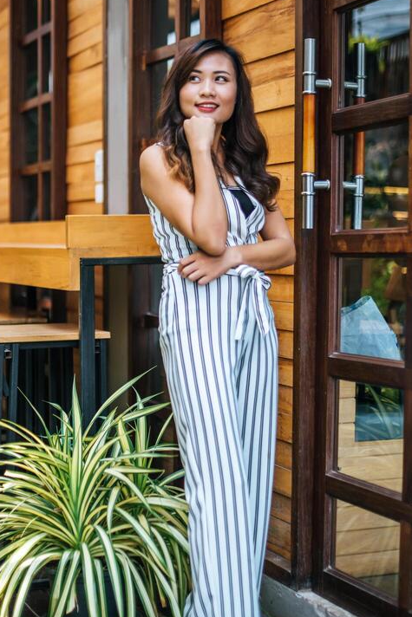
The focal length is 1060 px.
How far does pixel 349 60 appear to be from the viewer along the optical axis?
305 centimetres

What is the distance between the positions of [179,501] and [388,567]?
62 centimetres

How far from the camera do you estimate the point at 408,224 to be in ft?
9.00

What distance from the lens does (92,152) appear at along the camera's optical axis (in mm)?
4771

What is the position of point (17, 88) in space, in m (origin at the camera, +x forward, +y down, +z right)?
(5.87, -1.22, -1.04)

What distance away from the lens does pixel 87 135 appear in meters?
4.83

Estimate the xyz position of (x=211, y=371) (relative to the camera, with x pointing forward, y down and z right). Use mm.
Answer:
(2746, 163, 13)

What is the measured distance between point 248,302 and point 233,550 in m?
0.65

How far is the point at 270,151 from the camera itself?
10.9 ft

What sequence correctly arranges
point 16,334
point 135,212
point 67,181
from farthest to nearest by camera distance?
point 67,181 → point 135,212 → point 16,334

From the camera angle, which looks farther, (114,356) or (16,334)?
(114,356)

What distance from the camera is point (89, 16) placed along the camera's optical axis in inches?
187

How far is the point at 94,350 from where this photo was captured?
350cm

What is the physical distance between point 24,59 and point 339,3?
10.5 feet

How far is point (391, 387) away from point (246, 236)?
0.57 meters

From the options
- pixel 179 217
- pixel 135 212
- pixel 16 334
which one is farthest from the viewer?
pixel 135 212

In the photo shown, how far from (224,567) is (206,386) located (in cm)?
46

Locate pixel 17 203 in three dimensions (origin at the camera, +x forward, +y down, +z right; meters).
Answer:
(5.91, -0.59, -1.05)

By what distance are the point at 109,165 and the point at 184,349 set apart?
192 centimetres

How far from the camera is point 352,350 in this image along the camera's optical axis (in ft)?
9.93

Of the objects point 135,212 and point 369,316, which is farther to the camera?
point 135,212

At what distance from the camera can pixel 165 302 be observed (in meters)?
2.85

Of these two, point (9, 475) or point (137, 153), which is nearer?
point (9, 475)
